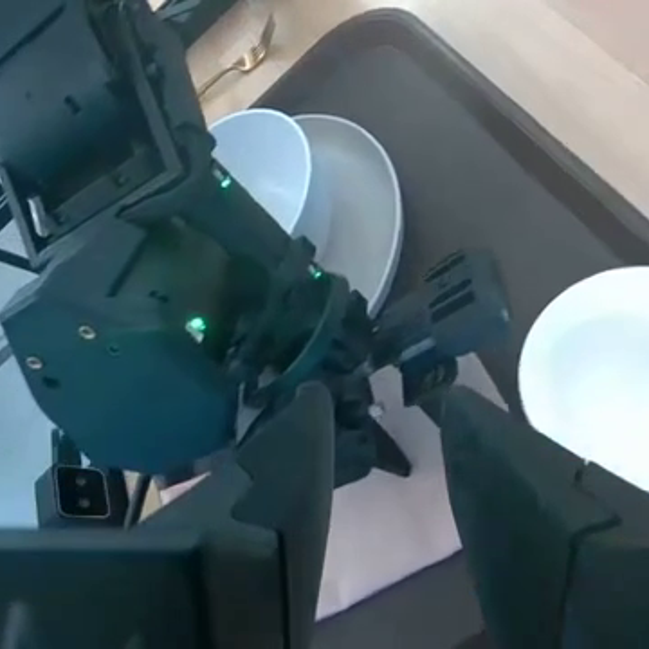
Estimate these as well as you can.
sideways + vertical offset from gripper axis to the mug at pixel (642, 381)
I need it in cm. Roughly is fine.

You'd move 13 cm right and 7 cm down.

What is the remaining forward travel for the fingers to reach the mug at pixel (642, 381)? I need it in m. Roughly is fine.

0.15 m in the pointing direction.

